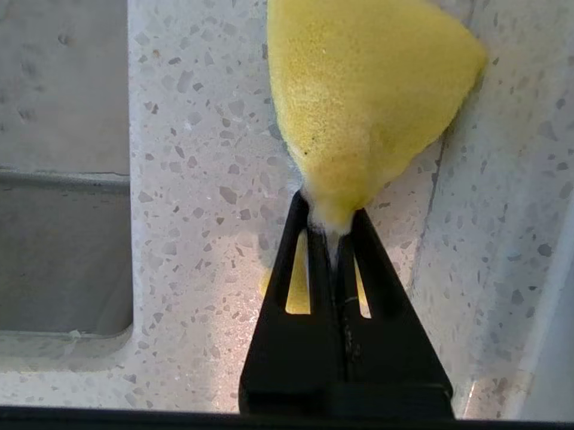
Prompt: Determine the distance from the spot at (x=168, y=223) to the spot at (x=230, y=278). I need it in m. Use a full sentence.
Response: Going straight from the spot at (x=168, y=223) to the spot at (x=230, y=278) covers 0.034 metres.

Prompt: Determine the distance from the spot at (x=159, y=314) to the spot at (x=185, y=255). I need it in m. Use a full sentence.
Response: Going straight from the spot at (x=159, y=314) to the spot at (x=185, y=255) covers 0.029 metres.

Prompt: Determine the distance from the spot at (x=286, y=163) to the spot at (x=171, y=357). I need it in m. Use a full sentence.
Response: Going straight from the spot at (x=286, y=163) to the spot at (x=171, y=357) covers 0.099 metres.

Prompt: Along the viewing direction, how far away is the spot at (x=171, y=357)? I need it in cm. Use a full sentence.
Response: From the viewpoint of this photo, the spot at (x=171, y=357) is 16.7 centimetres away.

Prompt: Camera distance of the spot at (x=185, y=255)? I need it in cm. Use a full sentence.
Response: From where the picture was taken, the spot at (x=185, y=255) is about 15.6 centimetres away.

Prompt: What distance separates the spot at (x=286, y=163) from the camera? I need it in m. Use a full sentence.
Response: The distance between the lens and the spot at (x=286, y=163) is 0.145 metres.

